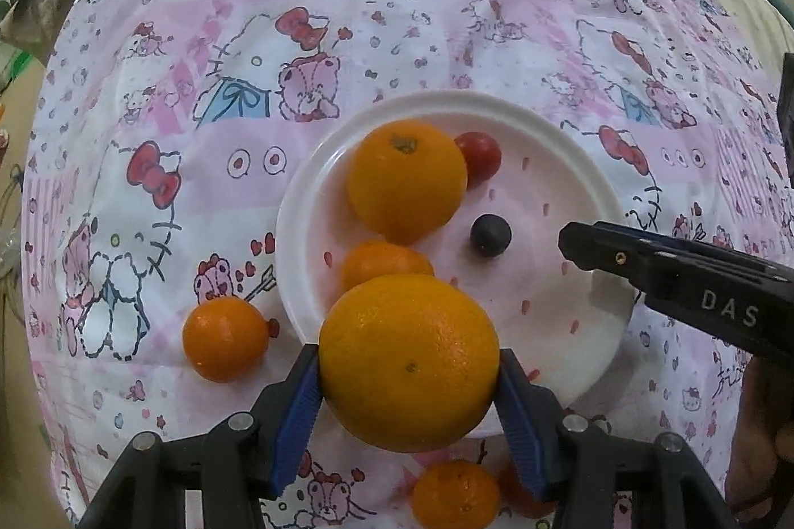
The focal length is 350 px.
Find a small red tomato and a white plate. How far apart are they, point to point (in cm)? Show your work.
Small red tomato: at (480, 156), depth ≈ 19.1 cm
White plate: at (586, 168), depth ≈ 19.6 cm
Difference in the image plane ≈ 7.2 cm
Depth difference = 19.6 − 19.1 = 0.5 cm
Straight-line distance = √(difference in the image plane² + depth difference²) = √(7.2² + 0.5²) = 7.2 cm
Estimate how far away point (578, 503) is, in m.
0.048
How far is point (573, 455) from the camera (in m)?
0.064
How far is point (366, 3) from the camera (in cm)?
22.7
